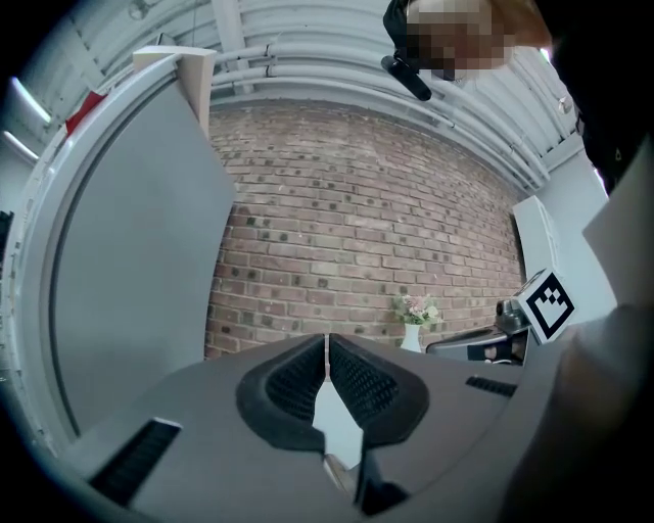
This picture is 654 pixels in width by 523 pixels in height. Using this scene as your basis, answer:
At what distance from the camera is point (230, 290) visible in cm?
58.6

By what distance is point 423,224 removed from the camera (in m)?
0.772

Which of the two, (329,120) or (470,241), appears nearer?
(470,241)

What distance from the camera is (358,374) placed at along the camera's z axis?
69mm

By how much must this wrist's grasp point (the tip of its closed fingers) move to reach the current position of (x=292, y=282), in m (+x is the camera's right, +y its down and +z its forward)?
(-0.156, 0.043, 0.516)

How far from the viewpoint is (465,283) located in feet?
2.399

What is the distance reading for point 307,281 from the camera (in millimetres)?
634

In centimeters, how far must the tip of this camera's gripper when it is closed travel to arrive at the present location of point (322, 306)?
53.0

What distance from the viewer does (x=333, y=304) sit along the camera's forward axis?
62.6 centimetres

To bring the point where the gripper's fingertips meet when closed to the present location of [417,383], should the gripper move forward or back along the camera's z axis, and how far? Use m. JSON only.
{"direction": "back", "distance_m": 0.066}

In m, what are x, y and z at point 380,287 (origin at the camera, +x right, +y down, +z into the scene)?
(0.235, 0.127, 0.666)

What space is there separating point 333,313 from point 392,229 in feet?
1.635

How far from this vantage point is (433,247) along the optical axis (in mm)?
750

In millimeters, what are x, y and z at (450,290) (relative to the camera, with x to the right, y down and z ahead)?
(666, 172, 708)

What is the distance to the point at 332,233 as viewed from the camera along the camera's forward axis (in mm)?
694

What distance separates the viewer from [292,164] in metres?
0.758

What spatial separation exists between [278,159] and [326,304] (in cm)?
80.9

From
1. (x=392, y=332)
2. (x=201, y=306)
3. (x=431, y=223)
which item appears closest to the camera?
(x=201, y=306)

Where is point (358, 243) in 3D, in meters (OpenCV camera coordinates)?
(0.137, -0.073, 0.699)

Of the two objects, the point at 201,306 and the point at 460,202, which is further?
the point at 460,202

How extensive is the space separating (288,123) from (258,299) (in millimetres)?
1141

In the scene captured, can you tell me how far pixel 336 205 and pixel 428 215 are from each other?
21.66 inches

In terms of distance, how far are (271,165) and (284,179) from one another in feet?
0.430

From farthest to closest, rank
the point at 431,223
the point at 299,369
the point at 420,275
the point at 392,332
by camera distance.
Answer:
the point at 431,223
the point at 420,275
the point at 392,332
the point at 299,369

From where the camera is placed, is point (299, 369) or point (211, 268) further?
point (211, 268)

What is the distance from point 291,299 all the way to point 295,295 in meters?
0.024

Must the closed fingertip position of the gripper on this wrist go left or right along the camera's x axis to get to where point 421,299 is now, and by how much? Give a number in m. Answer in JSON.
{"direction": "right", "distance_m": 0.348}
